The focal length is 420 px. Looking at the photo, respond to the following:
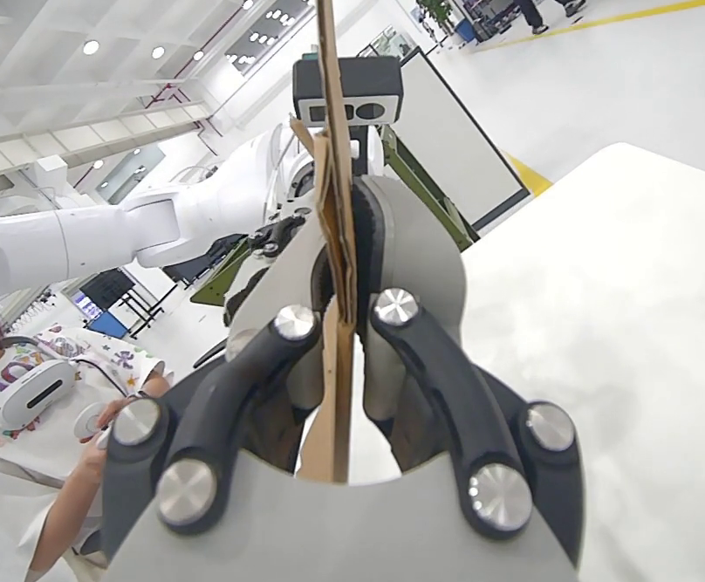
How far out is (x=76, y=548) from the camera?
82.9cm

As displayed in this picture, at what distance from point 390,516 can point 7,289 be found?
0.574 m

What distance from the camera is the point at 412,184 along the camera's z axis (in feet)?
2.944

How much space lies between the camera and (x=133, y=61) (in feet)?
17.980

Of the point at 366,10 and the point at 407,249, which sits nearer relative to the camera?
the point at 407,249

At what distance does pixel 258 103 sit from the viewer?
18.704ft

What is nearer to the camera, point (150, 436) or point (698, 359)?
point (150, 436)

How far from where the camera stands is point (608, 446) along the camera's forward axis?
12.18 inches

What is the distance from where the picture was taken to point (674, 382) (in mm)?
298

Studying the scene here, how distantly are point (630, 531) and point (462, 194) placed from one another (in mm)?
1376

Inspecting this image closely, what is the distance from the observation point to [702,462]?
0.844 feet

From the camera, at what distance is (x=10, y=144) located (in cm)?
469.1

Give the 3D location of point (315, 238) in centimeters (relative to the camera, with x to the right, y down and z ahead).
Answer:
(-1.0, -1.4, 10.9)

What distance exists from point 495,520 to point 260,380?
0.141 feet

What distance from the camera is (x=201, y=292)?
3.622 ft

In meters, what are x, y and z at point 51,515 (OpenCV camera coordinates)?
(-0.514, 0.382, 0.770)

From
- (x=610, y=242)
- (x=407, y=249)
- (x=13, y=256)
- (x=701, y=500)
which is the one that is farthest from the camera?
(x=13, y=256)

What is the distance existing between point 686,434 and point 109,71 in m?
7.005

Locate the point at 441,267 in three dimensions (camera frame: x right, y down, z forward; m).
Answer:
(0.021, -0.006, 0.097)

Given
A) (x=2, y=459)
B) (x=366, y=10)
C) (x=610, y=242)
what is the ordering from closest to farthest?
(x=610, y=242), (x=2, y=459), (x=366, y=10)

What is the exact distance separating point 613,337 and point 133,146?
6617 millimetres

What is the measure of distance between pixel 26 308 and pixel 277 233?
17.028ft

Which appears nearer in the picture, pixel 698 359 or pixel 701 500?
pixel 701 500
